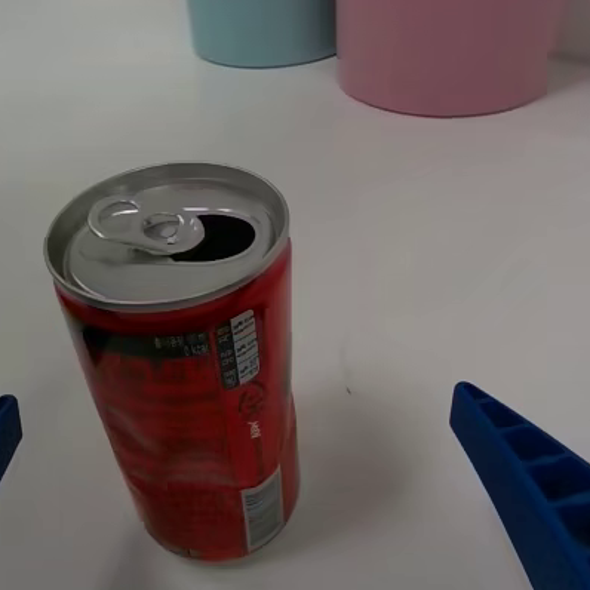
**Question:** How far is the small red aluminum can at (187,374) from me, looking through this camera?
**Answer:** 11.4 centimetres

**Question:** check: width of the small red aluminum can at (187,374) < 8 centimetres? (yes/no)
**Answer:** Yes

